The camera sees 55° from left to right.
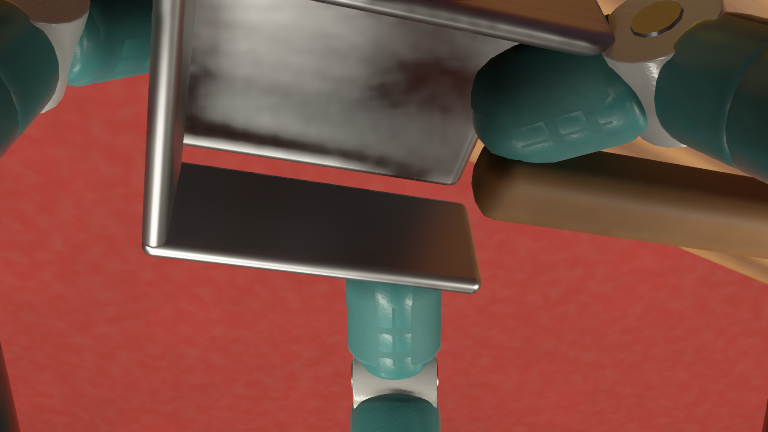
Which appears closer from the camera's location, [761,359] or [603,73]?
[603,73]

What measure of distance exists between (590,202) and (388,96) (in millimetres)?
42

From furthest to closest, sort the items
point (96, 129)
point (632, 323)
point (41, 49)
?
point (632, 323) → point (96, 129) → point (41, 49)

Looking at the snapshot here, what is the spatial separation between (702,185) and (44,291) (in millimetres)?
2032

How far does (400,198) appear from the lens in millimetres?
142

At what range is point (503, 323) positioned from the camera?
205.5 centimetres

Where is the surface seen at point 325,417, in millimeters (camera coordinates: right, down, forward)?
(-188, 646, 2351)

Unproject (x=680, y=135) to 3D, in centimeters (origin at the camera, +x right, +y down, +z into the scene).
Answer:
(3.7, -1.0, 9.3)

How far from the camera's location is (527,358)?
2.169 meters

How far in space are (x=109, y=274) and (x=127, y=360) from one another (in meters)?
0.365

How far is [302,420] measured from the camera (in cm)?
235.9

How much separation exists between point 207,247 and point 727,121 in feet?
0.262

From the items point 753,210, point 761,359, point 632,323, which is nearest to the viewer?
point 753,210

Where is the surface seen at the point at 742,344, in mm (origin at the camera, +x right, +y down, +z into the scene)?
(1053, 377, 2153)

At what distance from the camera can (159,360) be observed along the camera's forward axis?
2123mm

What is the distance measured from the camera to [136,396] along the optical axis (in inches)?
88.25

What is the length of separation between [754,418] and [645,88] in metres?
2.711

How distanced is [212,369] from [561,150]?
2171 millimetres

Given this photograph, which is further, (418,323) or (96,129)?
(96,129)

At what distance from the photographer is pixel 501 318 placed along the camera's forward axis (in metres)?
2.040

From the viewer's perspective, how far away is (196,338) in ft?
6.759

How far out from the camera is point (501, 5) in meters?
0.094

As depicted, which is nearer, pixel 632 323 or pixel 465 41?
pixel 465 41
